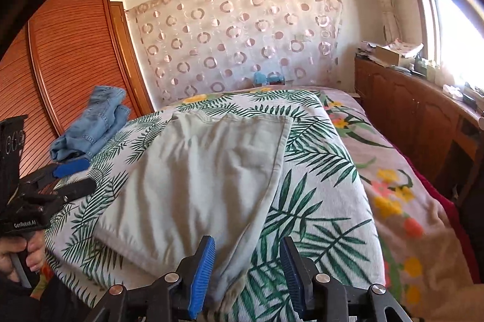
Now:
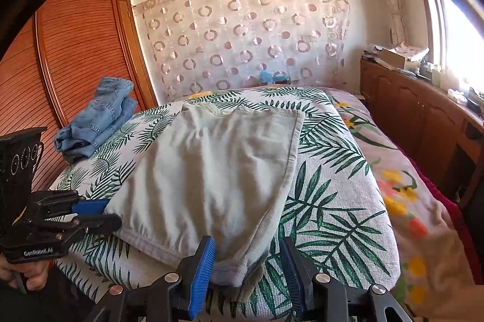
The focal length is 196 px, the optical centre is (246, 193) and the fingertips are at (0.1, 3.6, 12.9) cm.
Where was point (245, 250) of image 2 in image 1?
[225, 266]
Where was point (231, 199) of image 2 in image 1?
[214, 213]
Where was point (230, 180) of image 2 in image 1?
[215, 193]
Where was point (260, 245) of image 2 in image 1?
[240, 260]
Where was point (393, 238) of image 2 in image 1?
[379, 247]
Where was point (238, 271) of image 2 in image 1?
[218, 286]
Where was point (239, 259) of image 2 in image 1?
[219, 275]
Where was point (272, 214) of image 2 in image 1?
[252, 229]
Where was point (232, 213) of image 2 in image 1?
[215, 227]
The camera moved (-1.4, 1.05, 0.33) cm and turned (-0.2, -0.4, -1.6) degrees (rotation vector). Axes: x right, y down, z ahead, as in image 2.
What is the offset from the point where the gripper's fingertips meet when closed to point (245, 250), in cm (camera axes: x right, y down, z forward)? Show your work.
Same point in image 1: (225, 266)
Lens distortion: small
Corrected for the turn = (225, 266) rotated by (0.2, 0.4, 1.6) degrees = (224, 265)
Shift in x = 224 - 245 = -21 px
Pixels from centre = 224 - 246 = -22 px
Depth = (focal length * move right - pixels from centre * move ahead) / shift = (196 * (-1.4) - (-22) * 0.33) / (-21) = (-274.4 - (-7.26)) / (-21) = -267.14 / (-21) = 12.7 cm
Right of the camera = (x - centre x) * depth / focal length = (245 - 246) * 12.7 / 196 = -0.1 cm
Down from the camera = (y - centre y) * depth / focal length = (250 - 193) * 12.7 / 196 = 3.7 cm
From the fingertips = (right, down, depth) - fingertips = (-0.1, 3.7, 12.7) - (0.1, 3.6, 12.9) = (-0.2, 0.1, -0.2) cm
Is that point where the fingertips would close? yes
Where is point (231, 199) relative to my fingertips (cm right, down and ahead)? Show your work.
Same point in image 1: (214, 213)
Lens distortion: small
Corrected for the turn = (214, 213) rotated by (0.2, 0.4, 1.6) degrees = (215, 211)
Shift in x = 215 - 231 = -16 px
Pixels from centre = 215 - 246 = -31 px
Depth = (focal length * move right - pixels from centre * move ahead) / shift = (196 * (-1.4) - (-31) * 0.33) / (-16) = (-274.4 - (-10.23)) / (-16) = -264.17 / (-16) = 16.5 cm
Right of the camera = (x - centre x) * depth / focal length = (231 - 246) * 16.5 / 196 = -1.3 cm
Down from the camera = (y - centre y) * depth / focal length = (199 - 193) * 16.5 / 196 = 0.5 cm
From the fingertips = (right, down, depth) - fingertips = (-1.3, 0.5, 16.5) - (0.1, 3.6, 12.9) = (-1.4, -3.1, 3.6) cm
Is that point where the fingertips would close? no
